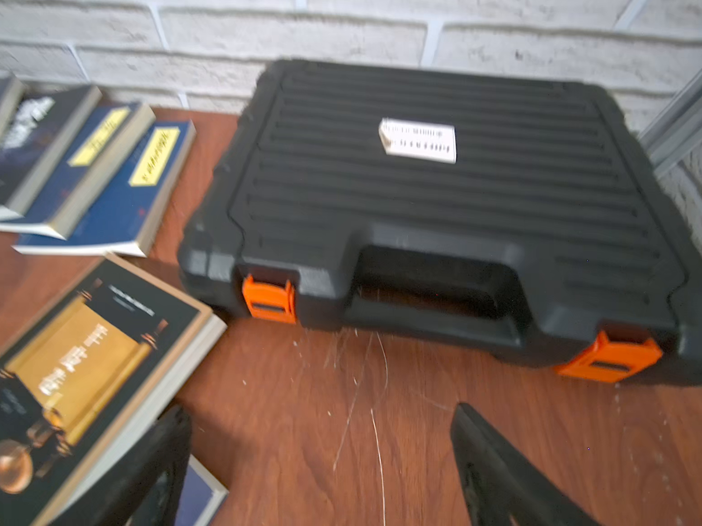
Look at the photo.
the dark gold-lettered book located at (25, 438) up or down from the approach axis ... down
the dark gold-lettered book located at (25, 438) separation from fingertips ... 22.9 cm
